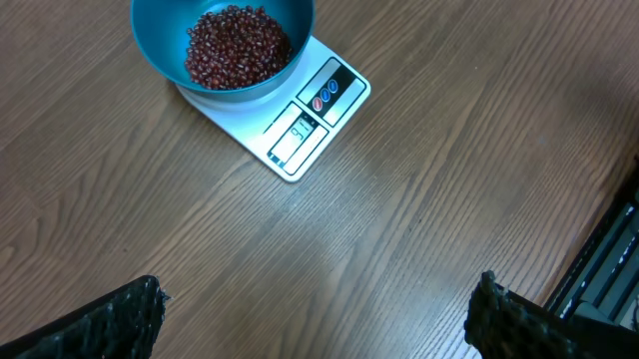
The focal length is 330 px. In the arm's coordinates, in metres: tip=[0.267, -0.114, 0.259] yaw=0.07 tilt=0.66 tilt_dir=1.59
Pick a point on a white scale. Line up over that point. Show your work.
White scale: at (287, 124)
Spot straight below the gripper: (310, 259)
Gap right in the picture ≈ -0.029 m
Gap up in the picture ≈ 0.148 m
Picture right, in the arm's axes = (cos(yaw), sin(yaw)) = (cos(0.07), sin(0.07)) = (0.998, 0.070)
Picture up, in the arm's axes = (-sin(yaw), cos(yaw)) = (-0.070, 0.998)
Move = gap right × picture right + gap up × picture up = -0.029 × (0.998, 0.070) + 0.148 × (-0.070, 0.998) = (-0.039, 0.146) m
New position = tip + move = (0.267, -0.114) + (-0.039, 0.146) = (0.228, 0.032) m
Distance to move = √((-0.039)² + 0.146²) = 0.151 m
Lined up to begin with (within 0.02 m)? 0.151 ≥ 0.02, so no
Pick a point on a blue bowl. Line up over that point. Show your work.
Blue bowl: at (163, 18)
Spot straight below the gripper: (310, 259)
Gap right in the picture ≈ -0.151 m
Gap up in the picture ≈ 0.236 m
Picture right, in the arm's axes = (cos(yaw), sin(yaw)) = (cos(0.07), sin(0.07)) = (0.998, 0.070)
Picture up, in the arm's axes = (-sin(yaw), cos(yaw)) = (-0.070, 0.998)
Move = gap right × picture right + gap up × picture up = -0.151 × (0.998, 0.070) + 0.236 × (-0.070, 0.998) = (-0.167, 0.225) m
New position = tip + move = (0.267, -0.114) + (-0.167, 0.225) = (0.100, 0.111) m
Distance to move = √((-0.167)² + 0.225²) = 0.280 m
Lined up to begin with (within 0.02 m)? 0.280 ≥ 0.02, so no
